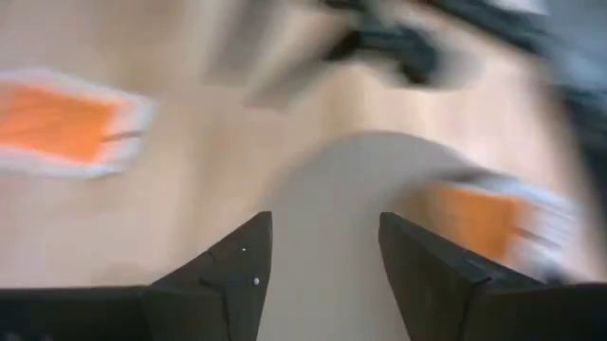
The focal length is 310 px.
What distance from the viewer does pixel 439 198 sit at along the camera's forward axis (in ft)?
0.854

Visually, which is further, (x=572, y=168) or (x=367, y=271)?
(x=572, y=168)

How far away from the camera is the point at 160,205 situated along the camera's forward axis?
0.221m

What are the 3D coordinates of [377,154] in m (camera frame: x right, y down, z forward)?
(0.080, -0.018, 0.324)

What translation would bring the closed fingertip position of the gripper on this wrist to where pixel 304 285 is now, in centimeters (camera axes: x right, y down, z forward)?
(-0.8, 7.0, 13.1)

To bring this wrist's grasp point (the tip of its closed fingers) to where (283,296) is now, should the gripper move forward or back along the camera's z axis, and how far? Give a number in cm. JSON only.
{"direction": "forward", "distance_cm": 12.1}

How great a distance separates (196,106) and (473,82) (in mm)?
413

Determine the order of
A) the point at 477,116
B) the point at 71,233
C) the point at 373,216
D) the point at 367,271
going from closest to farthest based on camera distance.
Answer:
the point at 71,233, the point at 367,271, the point at 373,216, the point at 477,116

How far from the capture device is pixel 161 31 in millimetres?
276

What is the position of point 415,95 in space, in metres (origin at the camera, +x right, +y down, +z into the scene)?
(0.147, -0.098, 0.393)

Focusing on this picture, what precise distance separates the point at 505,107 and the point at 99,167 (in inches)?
21.15

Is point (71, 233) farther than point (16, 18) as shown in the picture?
No

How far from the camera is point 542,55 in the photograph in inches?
22.01

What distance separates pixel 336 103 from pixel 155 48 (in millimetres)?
180

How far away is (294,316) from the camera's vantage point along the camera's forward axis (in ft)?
0.749

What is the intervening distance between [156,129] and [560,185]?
0.543 m

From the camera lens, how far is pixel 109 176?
214 millimetres

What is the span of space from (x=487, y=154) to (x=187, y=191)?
382 mm

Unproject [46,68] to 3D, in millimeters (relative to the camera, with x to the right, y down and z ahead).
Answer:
(-187, -76, 224)

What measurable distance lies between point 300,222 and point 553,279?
0.200 meters

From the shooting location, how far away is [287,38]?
337 millimetres

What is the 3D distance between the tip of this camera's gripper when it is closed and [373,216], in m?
0.194

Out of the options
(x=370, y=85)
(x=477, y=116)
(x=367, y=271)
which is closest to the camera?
(x=367, y=271)

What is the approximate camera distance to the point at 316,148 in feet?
0.968

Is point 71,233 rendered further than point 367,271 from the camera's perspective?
No

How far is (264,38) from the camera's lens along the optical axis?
1.060 feet

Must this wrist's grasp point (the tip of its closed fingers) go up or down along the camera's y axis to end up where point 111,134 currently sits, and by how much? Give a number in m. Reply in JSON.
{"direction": "up", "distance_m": 0.046}
